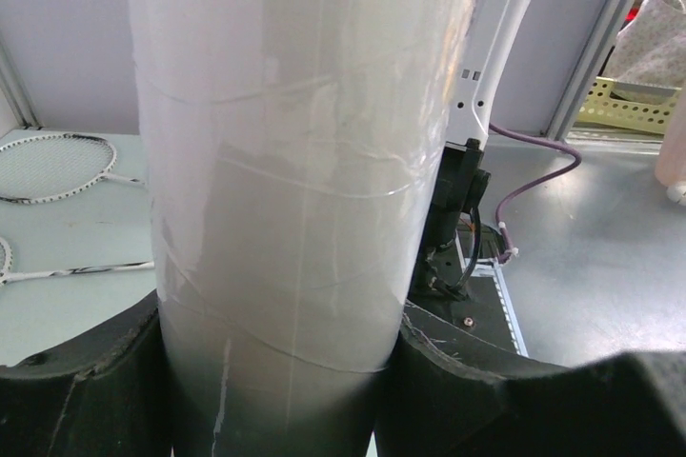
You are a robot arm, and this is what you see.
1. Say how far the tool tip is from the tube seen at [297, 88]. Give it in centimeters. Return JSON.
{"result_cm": 10.4}
